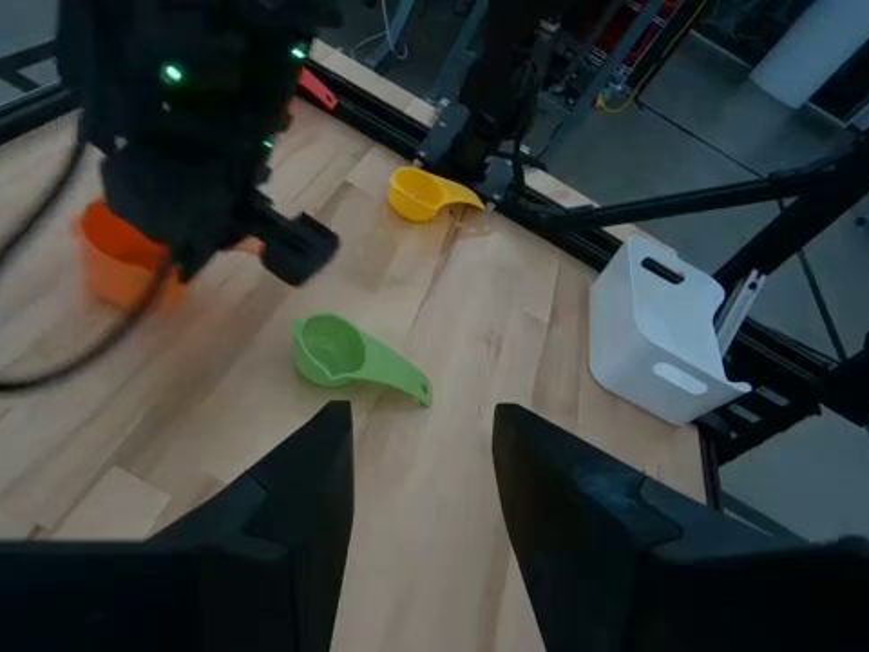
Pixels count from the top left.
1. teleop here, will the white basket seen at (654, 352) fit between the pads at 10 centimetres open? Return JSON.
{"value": false}
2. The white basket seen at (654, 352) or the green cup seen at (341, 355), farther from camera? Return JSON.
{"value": "white basket"}
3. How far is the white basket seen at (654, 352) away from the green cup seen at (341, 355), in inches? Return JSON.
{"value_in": 12.0}
